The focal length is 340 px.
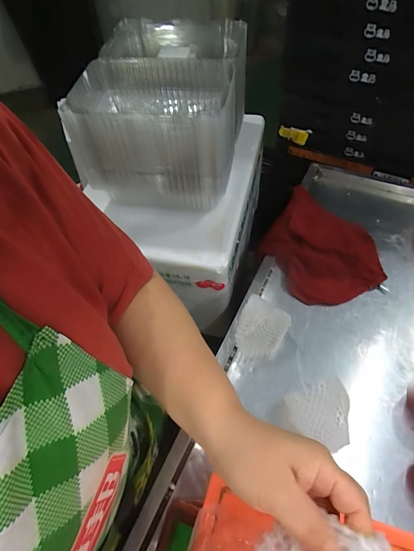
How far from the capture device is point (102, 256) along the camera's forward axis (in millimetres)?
291

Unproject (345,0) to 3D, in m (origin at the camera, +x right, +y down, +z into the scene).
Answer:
(0.296, -0.587, 0.724)

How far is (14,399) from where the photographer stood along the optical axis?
198mm

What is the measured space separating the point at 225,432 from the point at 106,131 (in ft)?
1.688

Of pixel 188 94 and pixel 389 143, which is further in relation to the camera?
pixel 389 143

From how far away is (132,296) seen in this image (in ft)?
1.145

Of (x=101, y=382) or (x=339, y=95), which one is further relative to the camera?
(x=339, y=95)

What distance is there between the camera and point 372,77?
71.5cm

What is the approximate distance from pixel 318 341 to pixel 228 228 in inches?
10.81

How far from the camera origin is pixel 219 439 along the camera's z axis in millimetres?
261

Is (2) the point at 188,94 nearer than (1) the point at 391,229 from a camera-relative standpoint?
Yes

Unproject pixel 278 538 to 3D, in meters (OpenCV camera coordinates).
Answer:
(0.050, 0.183, 0.236)

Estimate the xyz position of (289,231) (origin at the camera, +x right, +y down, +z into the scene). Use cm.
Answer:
(17.1, -9.2, 70.2)

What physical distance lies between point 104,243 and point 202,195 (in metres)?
0.387

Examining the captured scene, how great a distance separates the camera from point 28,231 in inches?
8.51

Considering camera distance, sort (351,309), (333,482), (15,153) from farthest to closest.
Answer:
(351,309), (333,482), (15,153)

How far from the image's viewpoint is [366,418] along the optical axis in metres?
0.518

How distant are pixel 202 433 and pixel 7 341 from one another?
0.163m

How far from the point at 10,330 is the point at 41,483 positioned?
103 mm

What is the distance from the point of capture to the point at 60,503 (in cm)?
22.8

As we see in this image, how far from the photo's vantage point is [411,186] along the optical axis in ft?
2.613

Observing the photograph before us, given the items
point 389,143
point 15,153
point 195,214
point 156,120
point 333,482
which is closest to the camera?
point 15,153

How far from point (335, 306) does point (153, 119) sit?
457 millimetres
